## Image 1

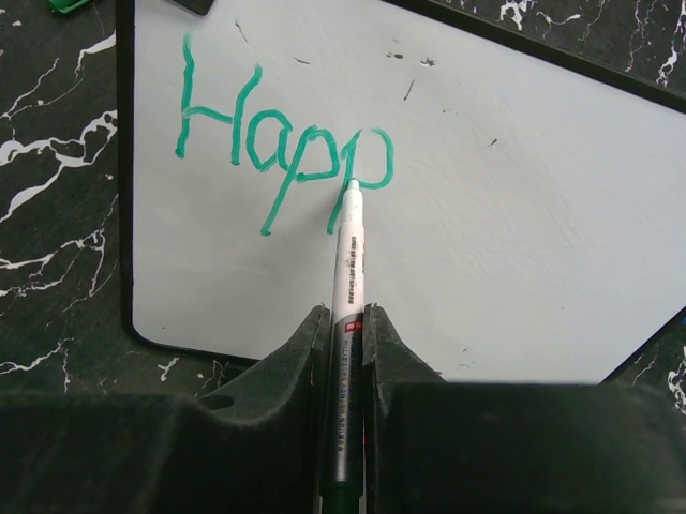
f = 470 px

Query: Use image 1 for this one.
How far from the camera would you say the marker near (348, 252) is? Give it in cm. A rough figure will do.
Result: 16
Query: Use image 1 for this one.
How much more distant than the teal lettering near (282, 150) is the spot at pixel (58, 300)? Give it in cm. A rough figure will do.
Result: 9
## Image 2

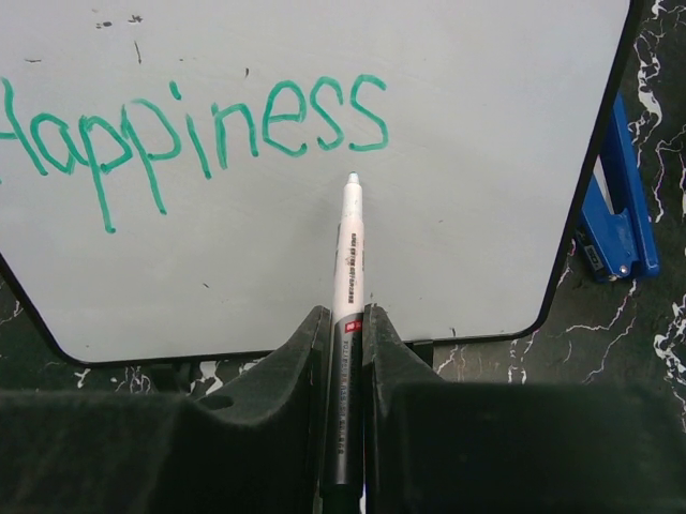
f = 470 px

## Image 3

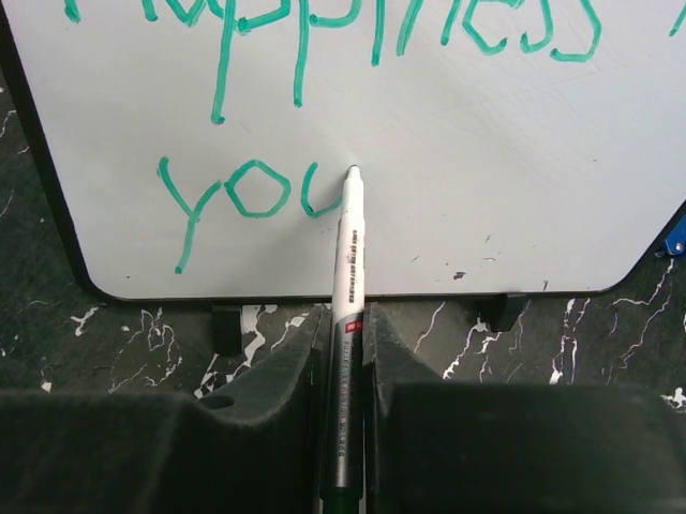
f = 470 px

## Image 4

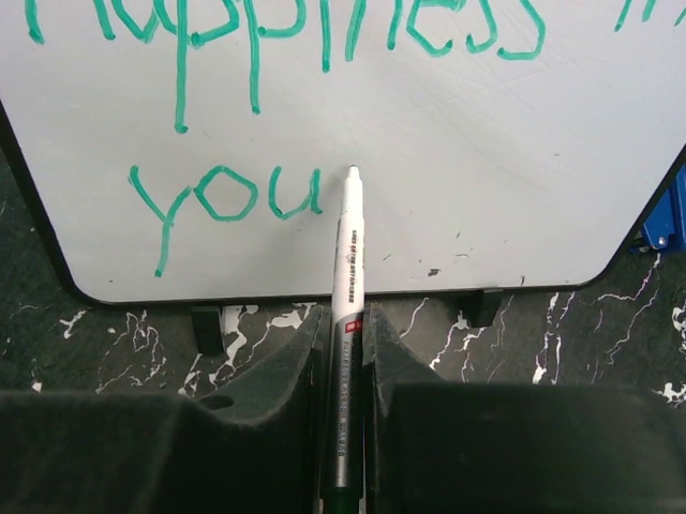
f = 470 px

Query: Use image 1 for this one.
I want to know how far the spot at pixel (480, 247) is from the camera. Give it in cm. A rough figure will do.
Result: 22
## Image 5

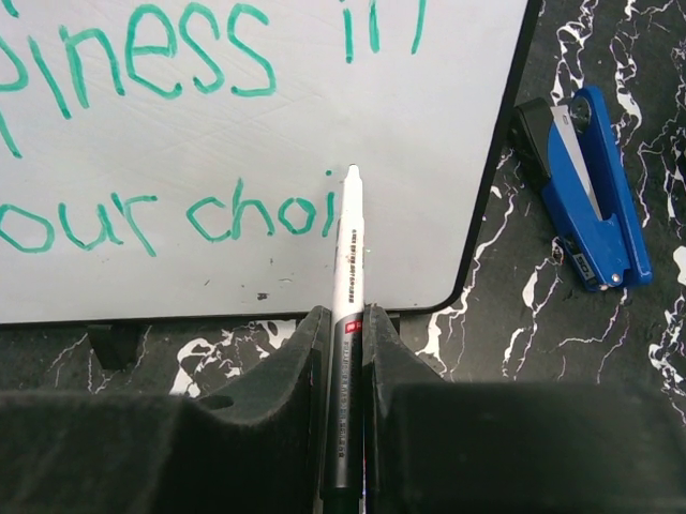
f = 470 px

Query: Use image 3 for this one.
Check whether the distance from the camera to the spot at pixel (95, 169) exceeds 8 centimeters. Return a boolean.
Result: True
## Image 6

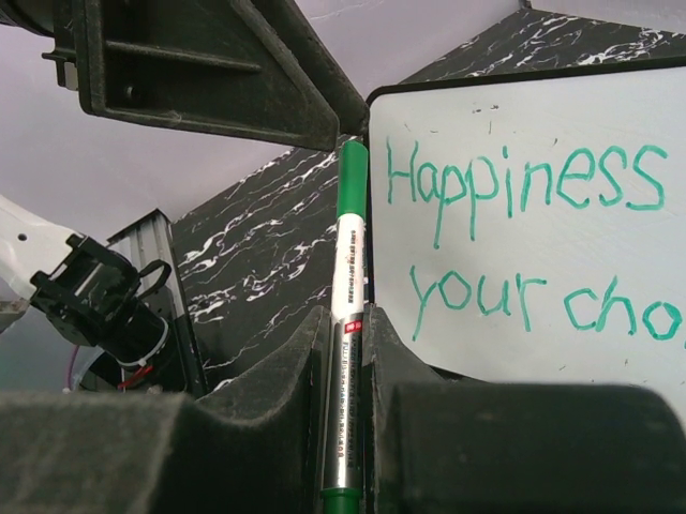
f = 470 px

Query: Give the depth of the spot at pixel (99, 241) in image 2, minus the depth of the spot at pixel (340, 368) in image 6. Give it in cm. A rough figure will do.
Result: 11
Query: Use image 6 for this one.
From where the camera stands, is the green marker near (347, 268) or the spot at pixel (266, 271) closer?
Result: green marker near (347, 268)
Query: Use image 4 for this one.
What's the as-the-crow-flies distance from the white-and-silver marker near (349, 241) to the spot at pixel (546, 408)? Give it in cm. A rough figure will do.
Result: 13
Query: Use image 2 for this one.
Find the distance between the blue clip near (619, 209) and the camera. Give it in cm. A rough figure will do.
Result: 33
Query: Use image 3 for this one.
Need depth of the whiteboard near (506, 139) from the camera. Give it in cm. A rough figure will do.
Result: 19
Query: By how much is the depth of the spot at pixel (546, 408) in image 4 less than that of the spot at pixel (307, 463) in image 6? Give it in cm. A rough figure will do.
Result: 6
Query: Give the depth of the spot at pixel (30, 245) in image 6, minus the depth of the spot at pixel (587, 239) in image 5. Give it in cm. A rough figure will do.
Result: 13
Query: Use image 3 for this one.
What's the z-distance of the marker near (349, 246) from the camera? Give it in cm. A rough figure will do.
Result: 16
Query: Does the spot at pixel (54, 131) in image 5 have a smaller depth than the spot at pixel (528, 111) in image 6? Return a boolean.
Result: True
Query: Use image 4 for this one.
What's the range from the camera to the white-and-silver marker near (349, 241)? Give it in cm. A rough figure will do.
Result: 16
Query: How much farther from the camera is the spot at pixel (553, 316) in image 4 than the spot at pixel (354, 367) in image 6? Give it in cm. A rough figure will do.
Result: 19
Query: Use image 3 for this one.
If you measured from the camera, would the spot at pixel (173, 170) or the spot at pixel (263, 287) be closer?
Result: spot at pixel (173, 170)
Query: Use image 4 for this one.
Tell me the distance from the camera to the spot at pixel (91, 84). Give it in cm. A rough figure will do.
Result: 16
